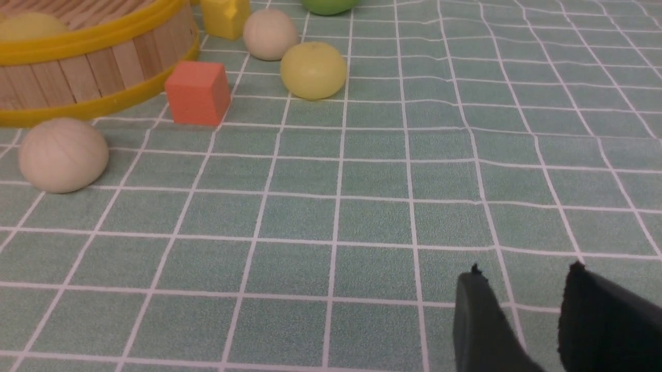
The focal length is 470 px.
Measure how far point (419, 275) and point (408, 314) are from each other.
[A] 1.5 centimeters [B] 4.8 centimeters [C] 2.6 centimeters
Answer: C
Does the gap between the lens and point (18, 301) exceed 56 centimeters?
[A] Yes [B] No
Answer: B
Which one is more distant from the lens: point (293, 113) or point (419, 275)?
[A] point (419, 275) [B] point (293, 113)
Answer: B
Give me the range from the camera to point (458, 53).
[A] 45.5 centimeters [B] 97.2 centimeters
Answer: A
